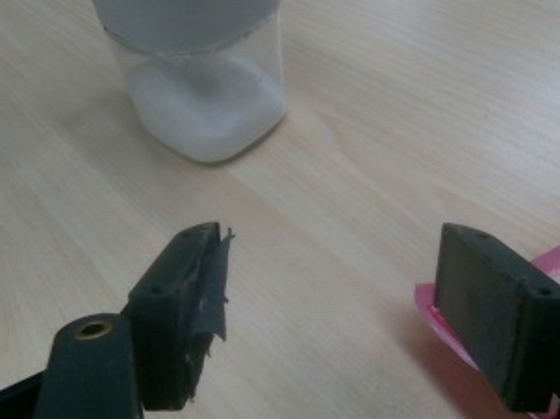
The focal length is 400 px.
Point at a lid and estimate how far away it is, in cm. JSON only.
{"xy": [158, 25], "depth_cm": 15.8}
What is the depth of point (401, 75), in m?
0.267
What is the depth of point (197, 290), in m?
0.077
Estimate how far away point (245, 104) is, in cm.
20.7
